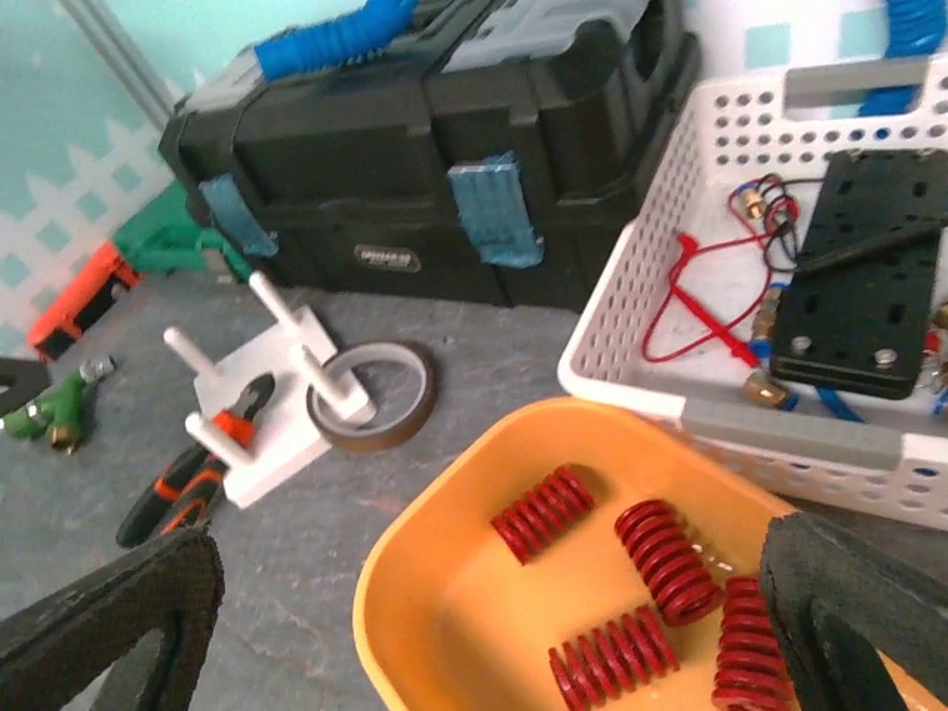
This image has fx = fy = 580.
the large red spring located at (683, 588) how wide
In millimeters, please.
27 millimeters.
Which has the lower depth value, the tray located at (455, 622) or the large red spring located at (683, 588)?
The large red spring.
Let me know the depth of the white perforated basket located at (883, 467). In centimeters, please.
21.4 centimeters.
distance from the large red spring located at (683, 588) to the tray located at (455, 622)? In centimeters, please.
11.7 centimeters.
